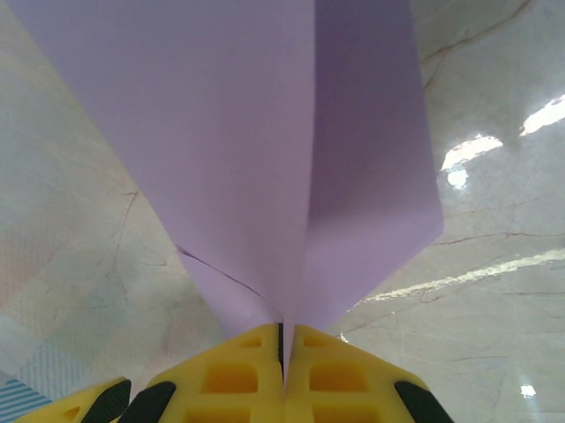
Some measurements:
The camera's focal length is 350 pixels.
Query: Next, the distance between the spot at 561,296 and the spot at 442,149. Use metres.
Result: 0.059
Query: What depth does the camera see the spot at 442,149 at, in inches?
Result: 3.2
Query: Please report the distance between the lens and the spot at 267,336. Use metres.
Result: 0.082
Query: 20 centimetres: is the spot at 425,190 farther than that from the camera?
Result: No.
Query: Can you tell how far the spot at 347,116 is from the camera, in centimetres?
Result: 8.2
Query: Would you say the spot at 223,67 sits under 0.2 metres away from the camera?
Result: Yes.
